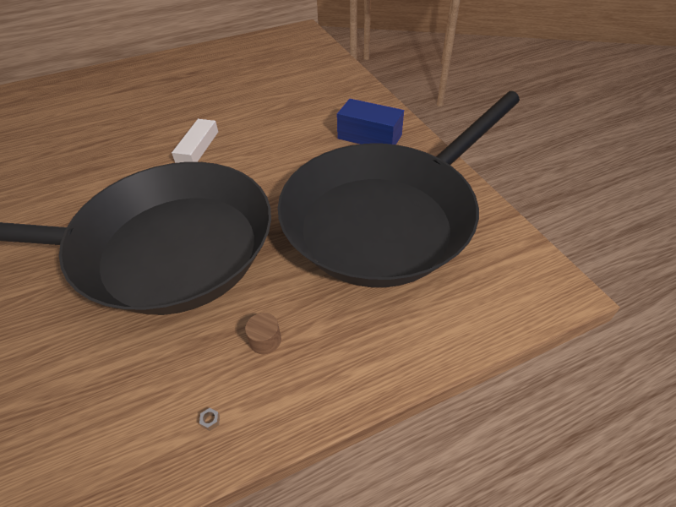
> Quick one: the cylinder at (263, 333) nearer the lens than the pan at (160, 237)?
yep
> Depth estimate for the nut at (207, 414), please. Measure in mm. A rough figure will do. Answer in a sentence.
Looking through the camera, the nut at (207, 414) is about 425 mm away.
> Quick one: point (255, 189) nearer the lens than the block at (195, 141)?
yep
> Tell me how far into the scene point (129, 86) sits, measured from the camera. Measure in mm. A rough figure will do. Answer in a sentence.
From the viewpoint of this photo, point (129, 86) is 847 mm away.
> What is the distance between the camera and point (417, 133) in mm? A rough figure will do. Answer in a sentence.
Point (417, 133) has a depth from the camera of 724 mm.
